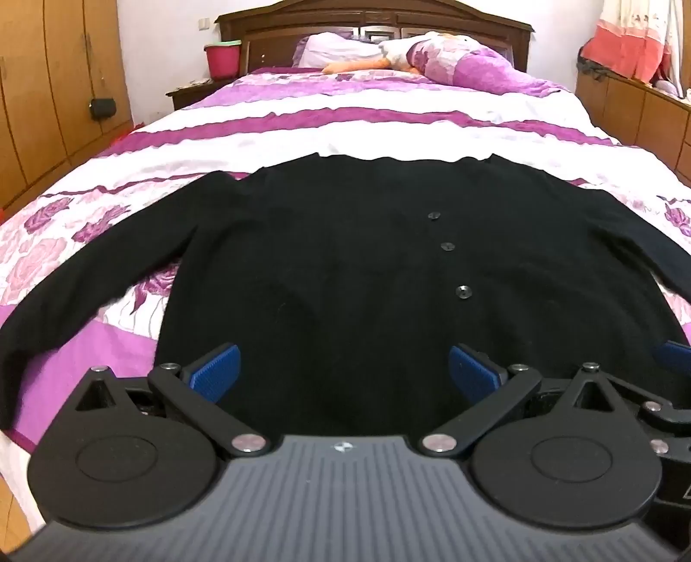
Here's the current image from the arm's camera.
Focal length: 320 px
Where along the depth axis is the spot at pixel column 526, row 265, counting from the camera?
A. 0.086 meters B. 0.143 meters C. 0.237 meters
C
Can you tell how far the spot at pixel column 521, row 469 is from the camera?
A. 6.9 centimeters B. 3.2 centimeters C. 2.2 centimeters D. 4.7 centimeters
D
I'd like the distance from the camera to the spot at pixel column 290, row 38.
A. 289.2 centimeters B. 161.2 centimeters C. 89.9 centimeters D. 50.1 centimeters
B
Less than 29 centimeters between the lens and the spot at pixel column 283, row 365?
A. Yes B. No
A
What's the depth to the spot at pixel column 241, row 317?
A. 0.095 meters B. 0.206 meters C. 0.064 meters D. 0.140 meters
B
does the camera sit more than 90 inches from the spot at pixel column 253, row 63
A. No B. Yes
A
